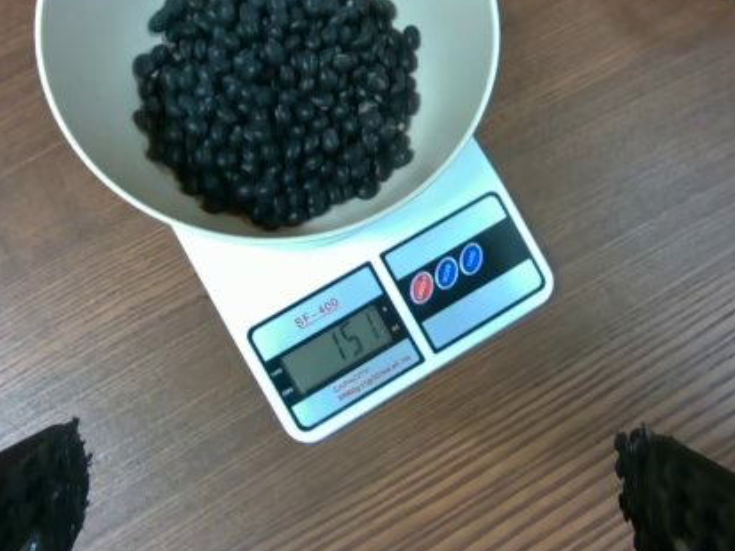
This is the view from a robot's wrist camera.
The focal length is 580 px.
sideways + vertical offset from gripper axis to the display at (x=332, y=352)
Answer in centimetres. Left by 1.6 centimetres / down by 9.0 centimetres.
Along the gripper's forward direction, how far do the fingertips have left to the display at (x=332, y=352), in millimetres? 155 millimetres.
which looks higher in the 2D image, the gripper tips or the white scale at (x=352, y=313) The white scale at (x=352, y=313).
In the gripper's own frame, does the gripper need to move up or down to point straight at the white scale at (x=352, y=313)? Down.
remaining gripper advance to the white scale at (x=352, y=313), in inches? 6.5 inches.
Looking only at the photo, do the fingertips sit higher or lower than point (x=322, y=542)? Higher.
